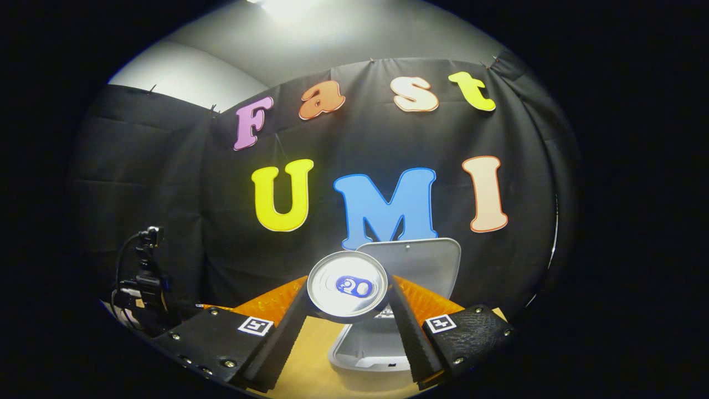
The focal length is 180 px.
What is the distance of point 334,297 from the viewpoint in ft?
0.369

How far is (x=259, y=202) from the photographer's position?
58.1 centimetres

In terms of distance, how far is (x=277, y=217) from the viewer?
574 millimetres

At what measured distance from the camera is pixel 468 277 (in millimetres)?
480

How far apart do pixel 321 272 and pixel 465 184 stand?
571 mm

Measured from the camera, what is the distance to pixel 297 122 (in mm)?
602

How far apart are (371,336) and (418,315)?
32.5cm

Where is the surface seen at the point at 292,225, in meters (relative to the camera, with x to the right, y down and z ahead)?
(-0.204, 0.087, 0.573)

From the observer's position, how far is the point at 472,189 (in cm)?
49.7

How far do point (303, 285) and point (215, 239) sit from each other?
79.4 cm

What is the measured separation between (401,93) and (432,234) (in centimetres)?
62.1

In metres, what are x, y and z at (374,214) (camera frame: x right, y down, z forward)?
(0.072, 0.040, 0.550)

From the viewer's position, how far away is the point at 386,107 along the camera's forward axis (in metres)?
0.571

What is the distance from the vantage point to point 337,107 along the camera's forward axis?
0.602 meters

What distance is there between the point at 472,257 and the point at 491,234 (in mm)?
115

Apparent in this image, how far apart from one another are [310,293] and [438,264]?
9.40 inches

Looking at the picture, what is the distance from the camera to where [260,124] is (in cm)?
60.1

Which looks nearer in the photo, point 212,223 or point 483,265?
point 483,265

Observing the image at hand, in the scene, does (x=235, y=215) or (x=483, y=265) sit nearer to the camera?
(x=483, y=265)

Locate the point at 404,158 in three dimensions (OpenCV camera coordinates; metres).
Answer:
(0.173, -0.168, 0.547)
